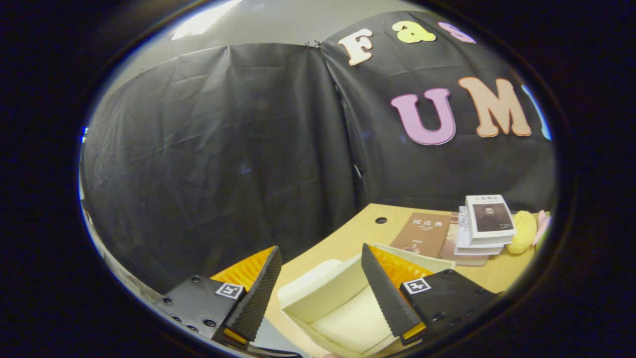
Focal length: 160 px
Input: Could you estimate how far the spot at (380, 289) is from the camera? (Unit: cm) Reply in plain English.
Output: 8.1 cm.
Input: For this image, determine the depth of the brown book @ (422, 233). (Unit: cm) Reply in plain English.
Output: Approximately 46.0 cm.
Input: The spot at (325, 119) vs the spot at (240, 79): how much deeper into the scene is the first? (Unit: cm) Reply in plain English.
Output: Depth difference is 29.8 cm.
Input: Could you work out the distance between the spot at (359, 268) and the spot at (325, 119)? (Unit: cm) Reply in plain English.
Output: Around 92.1 cm.
Input: Checking: how far is the brown book @ (422, 233) from the table @ (348, 238)? (Unit: cm) Reply in plain English.
Output: It comes to 29.9 cm.
